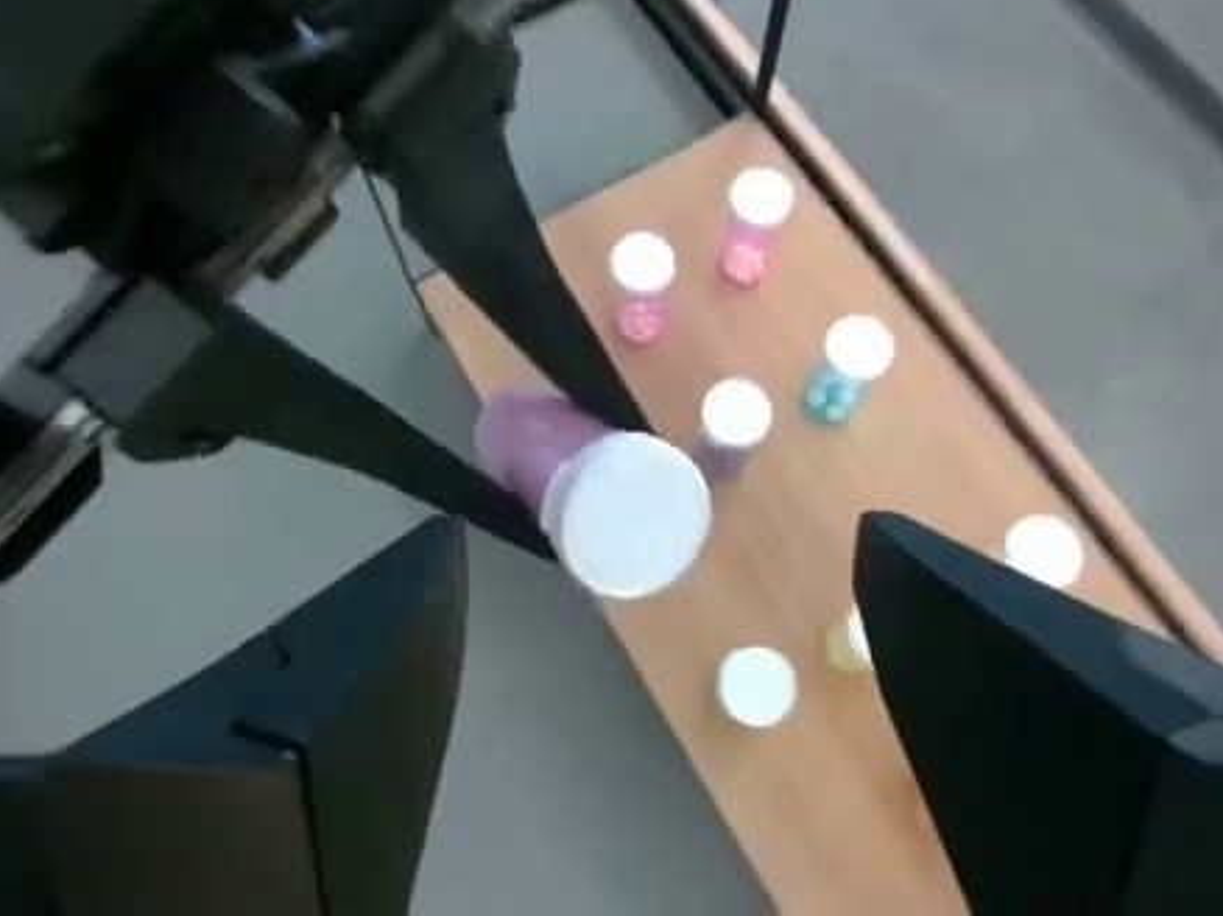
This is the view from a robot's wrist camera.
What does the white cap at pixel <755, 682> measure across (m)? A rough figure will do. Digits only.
0.03
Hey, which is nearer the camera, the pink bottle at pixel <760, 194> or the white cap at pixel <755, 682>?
white cap
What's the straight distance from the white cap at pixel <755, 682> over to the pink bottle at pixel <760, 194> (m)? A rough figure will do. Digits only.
0.20
